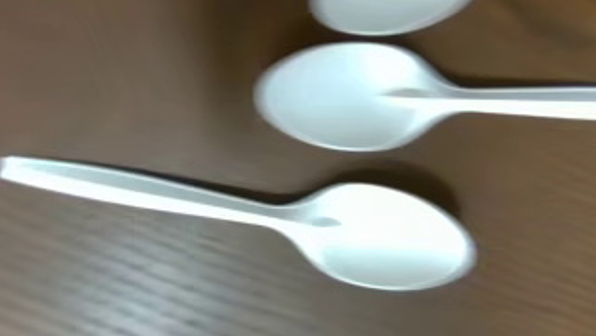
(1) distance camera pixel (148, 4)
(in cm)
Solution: Approximately 21.0cm.
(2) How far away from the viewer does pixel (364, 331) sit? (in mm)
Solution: Approximately 232mm.
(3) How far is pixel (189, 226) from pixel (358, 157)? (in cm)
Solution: Approximately 6.7cm.
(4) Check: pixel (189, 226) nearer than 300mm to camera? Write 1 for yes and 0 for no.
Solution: 1
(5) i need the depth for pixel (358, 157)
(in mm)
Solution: Approximately 221mm.
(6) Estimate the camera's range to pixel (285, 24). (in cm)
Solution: Approximately 21.3cm.
